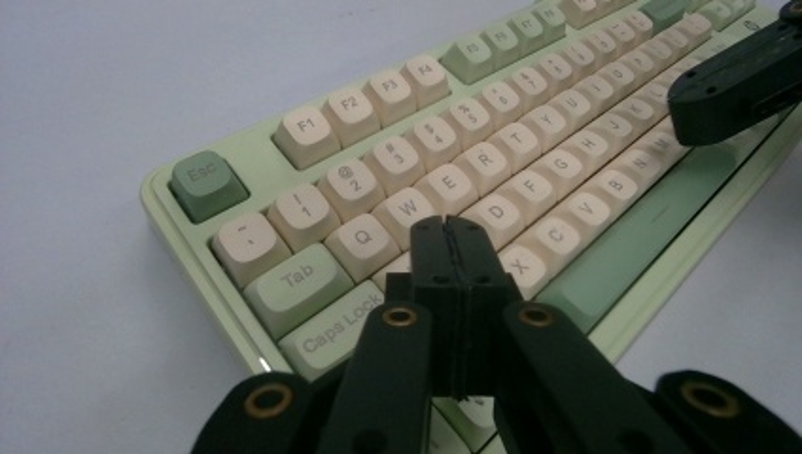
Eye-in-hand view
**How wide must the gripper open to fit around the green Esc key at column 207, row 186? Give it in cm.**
My estimate is 2 cm.

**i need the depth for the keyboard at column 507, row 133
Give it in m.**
The depth is 0.16 m.

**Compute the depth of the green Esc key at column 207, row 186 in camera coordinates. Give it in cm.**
Depth: 13 cm.

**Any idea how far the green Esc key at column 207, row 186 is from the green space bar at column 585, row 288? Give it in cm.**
Around 12 cm, point to point.

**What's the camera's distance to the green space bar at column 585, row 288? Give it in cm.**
Roughly 13 cm.

